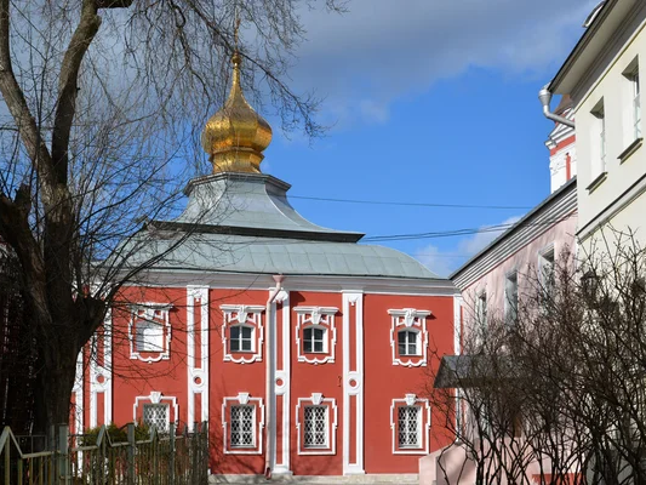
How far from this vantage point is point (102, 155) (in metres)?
11.5

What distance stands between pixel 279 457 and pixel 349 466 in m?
1.96

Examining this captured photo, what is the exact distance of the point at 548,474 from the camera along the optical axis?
2202cm

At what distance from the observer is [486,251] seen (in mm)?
28898

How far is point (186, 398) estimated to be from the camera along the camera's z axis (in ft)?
104

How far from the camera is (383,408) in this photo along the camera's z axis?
108ft

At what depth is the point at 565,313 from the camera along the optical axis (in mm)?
12048

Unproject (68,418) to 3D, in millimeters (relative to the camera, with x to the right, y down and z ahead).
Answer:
(-2161, 1498, 9981)

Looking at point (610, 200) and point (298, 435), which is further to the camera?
point (298, 435)

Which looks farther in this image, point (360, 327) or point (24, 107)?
point (360, 327)

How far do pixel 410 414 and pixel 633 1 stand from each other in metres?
18.8

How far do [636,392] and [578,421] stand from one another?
1936 millimetres

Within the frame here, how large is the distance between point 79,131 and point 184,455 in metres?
5.49

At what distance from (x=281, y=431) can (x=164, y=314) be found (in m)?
4.71

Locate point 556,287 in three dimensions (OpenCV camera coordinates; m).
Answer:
(2.89, 0.56, 14.59)

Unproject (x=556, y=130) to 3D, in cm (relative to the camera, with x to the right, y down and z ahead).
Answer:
(733, -351, 3703)

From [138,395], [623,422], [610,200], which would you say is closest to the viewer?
[623,422]

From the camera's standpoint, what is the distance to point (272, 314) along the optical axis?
32.8m

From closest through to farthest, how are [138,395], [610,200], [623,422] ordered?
[623,422], [610,200], [138,395]

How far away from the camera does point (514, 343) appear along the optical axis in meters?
15.7

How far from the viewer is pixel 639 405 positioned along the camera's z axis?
9.67 meters

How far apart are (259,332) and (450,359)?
8.46m

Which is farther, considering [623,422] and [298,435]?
[298,435]
